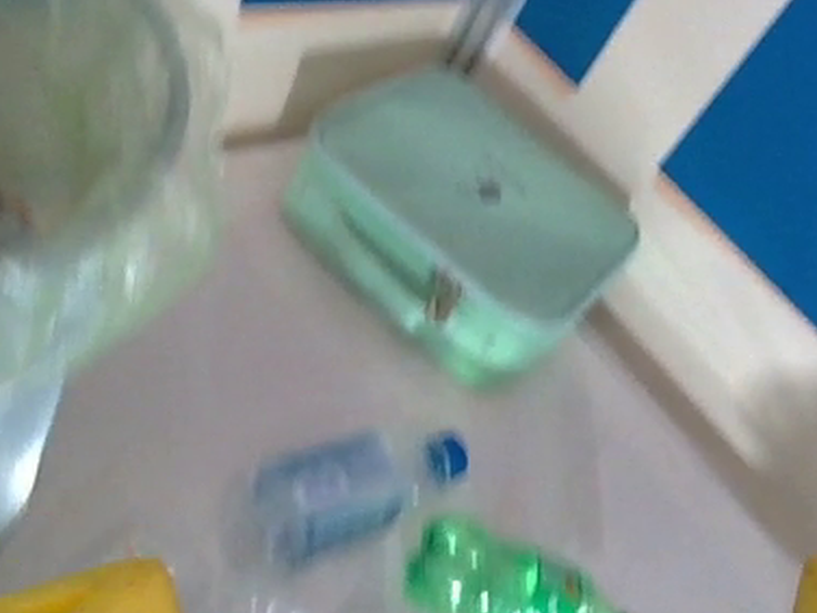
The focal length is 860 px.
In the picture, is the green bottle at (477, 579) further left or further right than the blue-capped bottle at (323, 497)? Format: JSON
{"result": "right"}

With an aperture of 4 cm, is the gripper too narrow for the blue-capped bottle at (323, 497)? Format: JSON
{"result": true}

